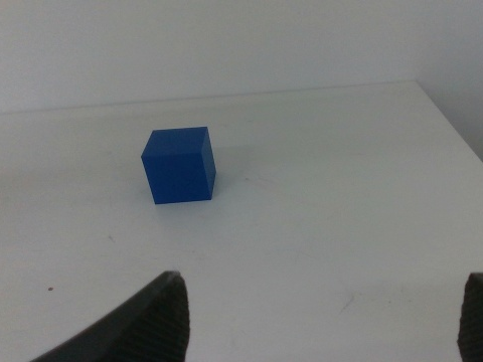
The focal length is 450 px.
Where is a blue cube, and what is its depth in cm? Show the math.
Location: (179, 166)
Opposite edges: (175, 129), (181, 201)
Span in pixels = √((181 − 175)² + (201 − 129)²) = 72 px
True span ≈ 6.9 cm
Depth = focal length × true span ÷ span in pixels = 450 × 6.9 ÷ 72 = 43.1 cm
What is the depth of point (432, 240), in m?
0.351
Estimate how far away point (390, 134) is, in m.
0.506
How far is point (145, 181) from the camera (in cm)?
45.0
